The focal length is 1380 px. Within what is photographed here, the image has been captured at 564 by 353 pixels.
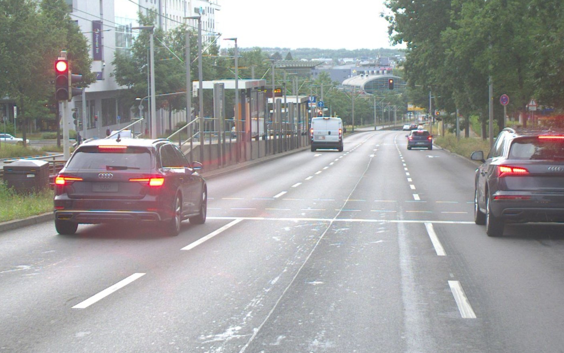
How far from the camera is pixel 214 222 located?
23.0 metres

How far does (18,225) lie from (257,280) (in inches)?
297

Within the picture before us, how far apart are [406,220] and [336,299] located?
12.4 metres

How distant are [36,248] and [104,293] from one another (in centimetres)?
514

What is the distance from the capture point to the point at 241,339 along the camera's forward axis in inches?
401

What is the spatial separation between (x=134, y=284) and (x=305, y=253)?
14.1 ft

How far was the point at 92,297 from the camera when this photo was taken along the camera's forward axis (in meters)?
12.8

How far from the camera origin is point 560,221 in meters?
20.4

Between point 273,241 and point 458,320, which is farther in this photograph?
point 273,241

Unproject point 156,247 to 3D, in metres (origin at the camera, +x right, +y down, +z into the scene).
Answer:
(-1.70, 0.95, 18.62)

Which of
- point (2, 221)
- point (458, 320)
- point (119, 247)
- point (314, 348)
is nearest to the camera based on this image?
point (314, 348)

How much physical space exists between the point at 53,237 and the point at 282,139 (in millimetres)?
53247

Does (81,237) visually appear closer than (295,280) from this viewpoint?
No

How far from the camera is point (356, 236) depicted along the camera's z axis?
20723 mm

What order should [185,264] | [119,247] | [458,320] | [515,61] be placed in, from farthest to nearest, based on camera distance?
[515,61], [119,247], [185,264], [458,320]

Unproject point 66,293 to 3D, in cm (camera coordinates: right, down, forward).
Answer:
(-203, 109, 1298)

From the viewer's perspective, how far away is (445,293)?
13392mm

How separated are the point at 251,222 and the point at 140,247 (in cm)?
573

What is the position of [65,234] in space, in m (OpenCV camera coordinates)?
(-3.23, 0.86, 20.52)

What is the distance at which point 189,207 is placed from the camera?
63.8ft

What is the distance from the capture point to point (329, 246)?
18.9 metres

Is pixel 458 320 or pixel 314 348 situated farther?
pixel 458 320

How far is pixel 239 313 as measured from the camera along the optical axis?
1168cm
